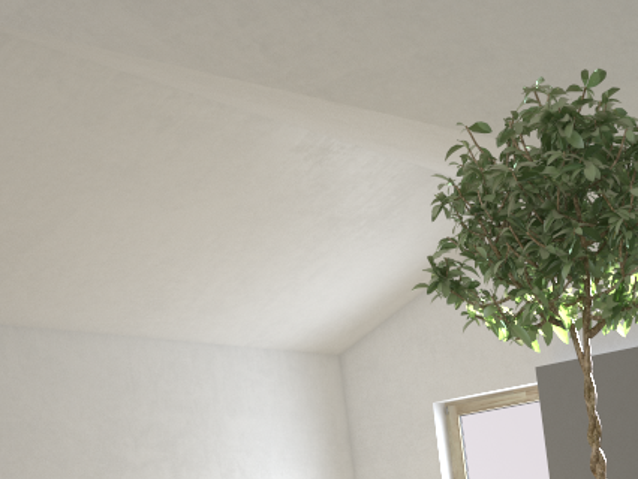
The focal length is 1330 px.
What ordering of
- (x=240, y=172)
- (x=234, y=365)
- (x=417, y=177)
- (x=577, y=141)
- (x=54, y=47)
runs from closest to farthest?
(x=577, y=141) → (x=54, y=47) → (x=240, y=172) → (x=417, y=177) → (x=234, y=365)

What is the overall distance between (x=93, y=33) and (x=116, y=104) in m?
1.25

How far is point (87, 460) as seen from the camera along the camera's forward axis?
1013 centimetres

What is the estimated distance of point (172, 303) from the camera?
10.6m

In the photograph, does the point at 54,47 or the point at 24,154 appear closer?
the point at 54,47

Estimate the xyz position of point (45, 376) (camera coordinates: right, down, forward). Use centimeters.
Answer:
(-197, 101, 1005)

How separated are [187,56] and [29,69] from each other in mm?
1106

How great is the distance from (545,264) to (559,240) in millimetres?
130

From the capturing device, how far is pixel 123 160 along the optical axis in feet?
28.7

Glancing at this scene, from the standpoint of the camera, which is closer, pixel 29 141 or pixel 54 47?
pixel 54 47

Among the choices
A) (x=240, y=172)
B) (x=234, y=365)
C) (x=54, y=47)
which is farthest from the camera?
(x=234, y=365)

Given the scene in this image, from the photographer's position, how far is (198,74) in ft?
23.8

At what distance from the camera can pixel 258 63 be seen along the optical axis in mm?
6990

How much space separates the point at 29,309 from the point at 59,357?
526 mm

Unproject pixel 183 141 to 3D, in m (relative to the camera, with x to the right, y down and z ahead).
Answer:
(-0.83, -0.59, 8.81)

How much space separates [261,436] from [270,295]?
1.36 meters

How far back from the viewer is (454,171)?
1007cm

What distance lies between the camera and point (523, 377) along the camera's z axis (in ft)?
38.0

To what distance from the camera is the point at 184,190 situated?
30.5ft

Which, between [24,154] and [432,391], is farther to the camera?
[432,391]

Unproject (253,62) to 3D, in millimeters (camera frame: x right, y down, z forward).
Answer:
(-303, -857, 6984)

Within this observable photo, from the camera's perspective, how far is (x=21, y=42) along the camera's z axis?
7488mm

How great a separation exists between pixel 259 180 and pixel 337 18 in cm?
306
